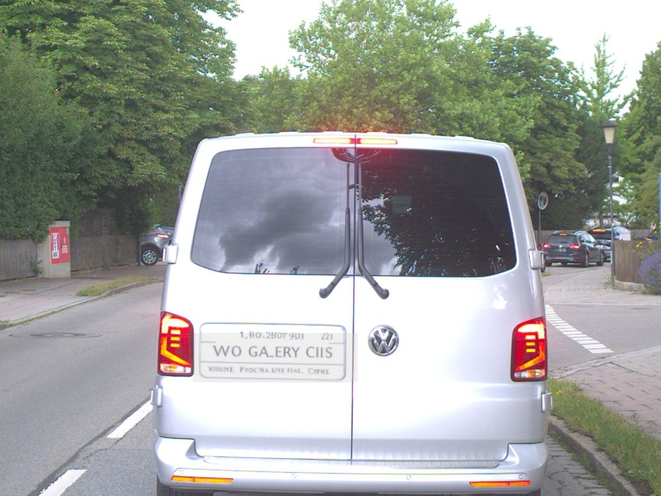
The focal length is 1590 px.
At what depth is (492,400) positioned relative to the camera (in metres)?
6.95

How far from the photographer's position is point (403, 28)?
7862 centimetres

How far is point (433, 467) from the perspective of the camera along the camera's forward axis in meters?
6.91

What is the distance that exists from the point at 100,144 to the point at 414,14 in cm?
3712

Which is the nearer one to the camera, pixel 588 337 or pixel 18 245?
pixel 588 337

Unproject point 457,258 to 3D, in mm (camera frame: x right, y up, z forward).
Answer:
(555, -46, 6938)

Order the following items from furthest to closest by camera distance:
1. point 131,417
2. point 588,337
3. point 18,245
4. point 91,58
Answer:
point 91,58 → point 18,245 → point 588,337 → point 131,417

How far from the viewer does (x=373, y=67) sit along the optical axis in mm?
77379

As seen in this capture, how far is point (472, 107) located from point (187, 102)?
3318 centimetres

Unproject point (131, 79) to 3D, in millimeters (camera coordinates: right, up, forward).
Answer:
(-5622, 4723, 44810)

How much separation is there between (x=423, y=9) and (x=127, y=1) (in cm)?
3480

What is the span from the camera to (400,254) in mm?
6998

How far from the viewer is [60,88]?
131 ft

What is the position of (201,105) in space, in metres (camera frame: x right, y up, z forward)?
(-3.79, 4.14, 46.47)

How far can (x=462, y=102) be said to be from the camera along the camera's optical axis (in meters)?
77.3

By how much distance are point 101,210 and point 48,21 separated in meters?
5.61

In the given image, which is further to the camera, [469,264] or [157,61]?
[157,61]

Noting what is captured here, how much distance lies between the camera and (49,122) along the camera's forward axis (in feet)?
124

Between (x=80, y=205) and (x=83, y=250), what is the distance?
1477 millimetres

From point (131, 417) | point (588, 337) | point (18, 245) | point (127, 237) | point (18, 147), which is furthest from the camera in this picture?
point (127, 237)

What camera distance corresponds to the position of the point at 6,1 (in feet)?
148

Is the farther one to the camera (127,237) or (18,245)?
(127,237)

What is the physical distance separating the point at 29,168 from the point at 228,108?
31.4 ft
